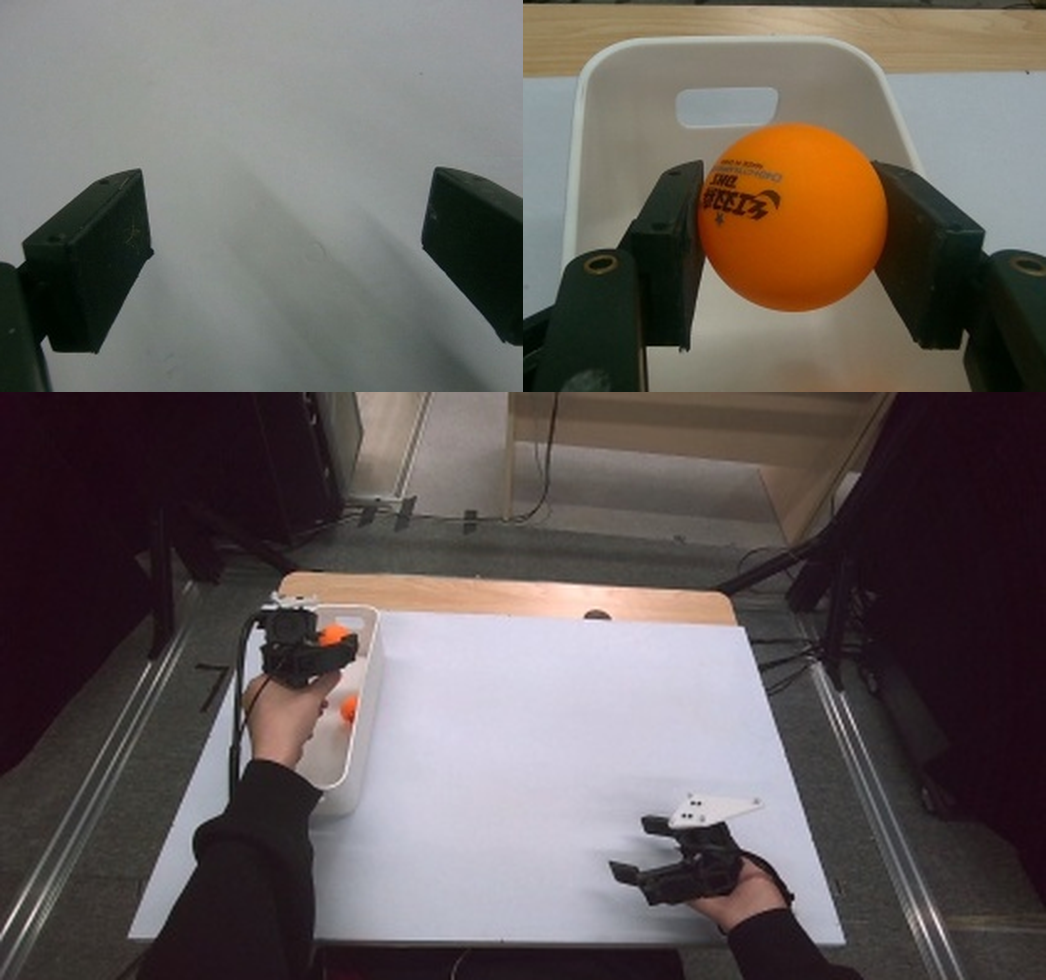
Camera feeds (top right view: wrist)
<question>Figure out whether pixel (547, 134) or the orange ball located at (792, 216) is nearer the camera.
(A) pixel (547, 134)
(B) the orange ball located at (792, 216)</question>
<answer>B</answer>
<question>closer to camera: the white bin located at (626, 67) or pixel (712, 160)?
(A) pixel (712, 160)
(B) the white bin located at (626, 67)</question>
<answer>B</answer>
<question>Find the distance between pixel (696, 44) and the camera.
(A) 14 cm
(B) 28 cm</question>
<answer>A</answer>
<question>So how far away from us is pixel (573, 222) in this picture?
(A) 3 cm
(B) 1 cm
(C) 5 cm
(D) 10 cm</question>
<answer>D</answer>
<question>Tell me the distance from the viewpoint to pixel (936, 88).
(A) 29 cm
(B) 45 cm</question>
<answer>A</answer>
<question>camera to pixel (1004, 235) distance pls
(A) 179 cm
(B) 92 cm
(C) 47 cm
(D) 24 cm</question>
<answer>D</answer>
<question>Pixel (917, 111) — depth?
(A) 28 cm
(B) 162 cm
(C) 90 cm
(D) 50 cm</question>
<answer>A</answer>
